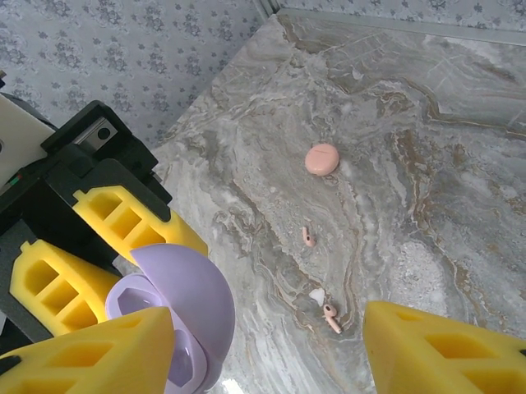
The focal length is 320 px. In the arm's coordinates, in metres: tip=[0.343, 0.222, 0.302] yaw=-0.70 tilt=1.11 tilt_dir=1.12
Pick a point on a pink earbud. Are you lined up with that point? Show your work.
Pink earbud: pixel (329, 311)
Going straight down, the gripper lands at: (403, 383)
Offset right in the picture ~ -0.059 m
Offset up in the picture ~ 0.073 m
Picture right, in the arm's axes = (cos(yaw), sin(yaw)) = (cos(-0.70), sin(-0.70)) = (0.765, -0.644)
Picture up, in the arm's axes = (-sin(yaw), cos(yaw)) = (0.644, 0.765)
Move = offset right * picture right + offset up * picture up = -0.059 * (0.765, -0.644) + 0.073 * (0.644, 0.765) = (0.002, 0.094) m
Target = tip + move = (0.343, 0.222) + (0.002, 0.094) = (0.345, 0.316) m
Length of the move = sqrt(0.002**2 + 0.094**2) = 0.094 m
Lined up (within 0.02 m)? 0.094 >= 0.02, so no
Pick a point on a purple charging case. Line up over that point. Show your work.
Purple charging case: pixel (179, 279)
Going straight down, the gripper lands at: (403, 383)
Offset right in the picture ~ -0.024 m
Offset up in the picture ~ 0.013 m
Picture right, in the arm's axes = (cos(yaw), sin(yaw)) = (cos(-0.70), sin(-0.70)) = (0.765, -0.644)
Picture up, in the arm's axes = (-sin(yaw), cos(yaw)) = (0.644, 0.765)
Move = offset right * picture right + offset up * picture up = -0.024 * (0.765, -0.644) + 0.013 * (0.644, 0.765) = (-0.010, 0.025) m
Target = tip + move = (0.343, 0.222) + (-0.010, 0.025) = (0.333, 0.247) m
Length of the move = sqrt((-0.010)**2 + 0.025**2) = 0.027 m
Lined up before the move (within 0.02 m)? 0.027 >= 0.02, so no
